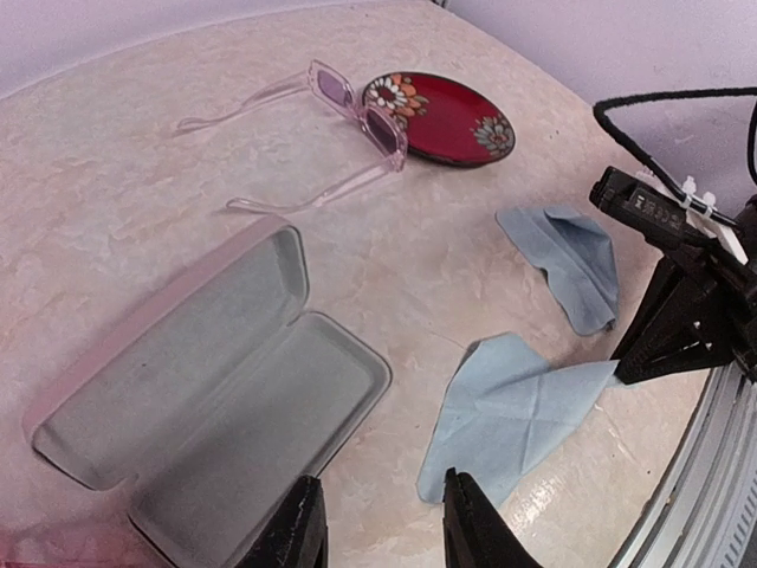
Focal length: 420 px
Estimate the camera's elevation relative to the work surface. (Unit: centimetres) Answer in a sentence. The camera is at 23.1 cm.
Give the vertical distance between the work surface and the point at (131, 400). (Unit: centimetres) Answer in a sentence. It's 3.6 cm up.
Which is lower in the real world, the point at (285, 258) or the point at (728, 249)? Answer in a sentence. The point at (285, 258) is lower.
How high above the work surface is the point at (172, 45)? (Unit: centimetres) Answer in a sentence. Its height is 0.0 cm.
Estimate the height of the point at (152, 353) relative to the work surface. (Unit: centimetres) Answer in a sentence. It's 5.1 cm up.
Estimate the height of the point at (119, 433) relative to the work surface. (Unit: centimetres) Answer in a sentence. It's 2.7 cm up.
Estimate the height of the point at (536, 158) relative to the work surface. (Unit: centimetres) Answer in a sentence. It's 0.0 cm up.
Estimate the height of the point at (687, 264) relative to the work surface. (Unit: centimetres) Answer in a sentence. It's 11.6 cm up.
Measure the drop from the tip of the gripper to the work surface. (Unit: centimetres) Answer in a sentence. The tips are 12.7 cm up.
